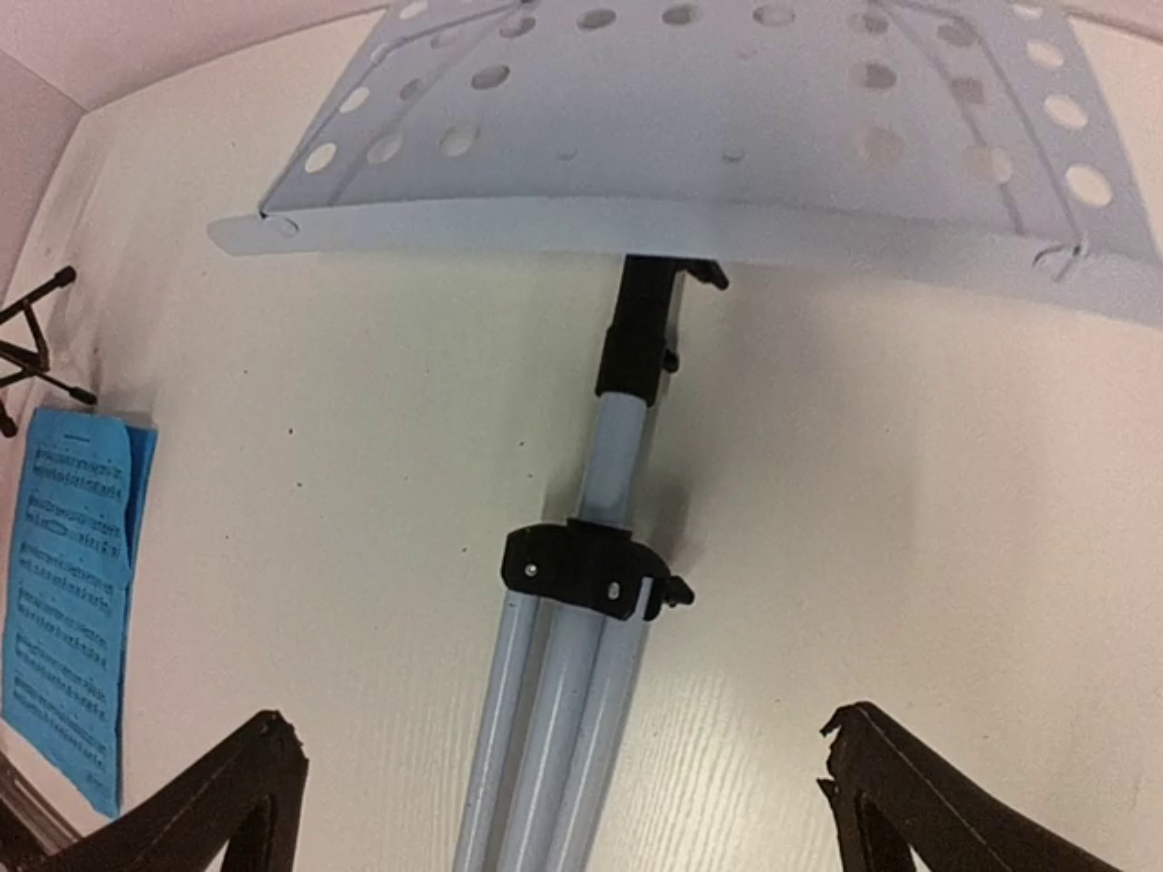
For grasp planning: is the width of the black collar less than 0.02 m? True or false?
false
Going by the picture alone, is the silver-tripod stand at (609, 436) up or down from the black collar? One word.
up
